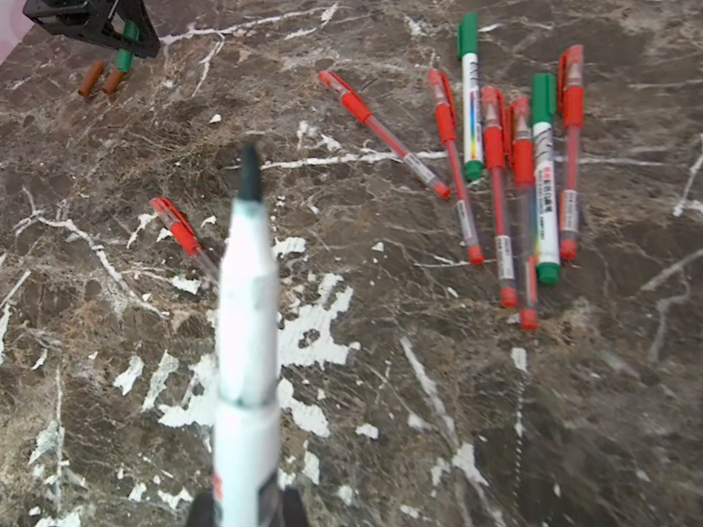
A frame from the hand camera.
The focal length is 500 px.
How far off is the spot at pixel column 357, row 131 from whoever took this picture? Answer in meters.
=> 0.379
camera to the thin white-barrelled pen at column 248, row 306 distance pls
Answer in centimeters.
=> 7.0
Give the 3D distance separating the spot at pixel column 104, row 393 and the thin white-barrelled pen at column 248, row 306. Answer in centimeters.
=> 30.1
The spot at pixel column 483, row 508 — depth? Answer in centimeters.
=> 26.5
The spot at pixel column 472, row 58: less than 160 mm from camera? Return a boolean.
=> false
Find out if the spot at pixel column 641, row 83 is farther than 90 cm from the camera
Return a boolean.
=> false
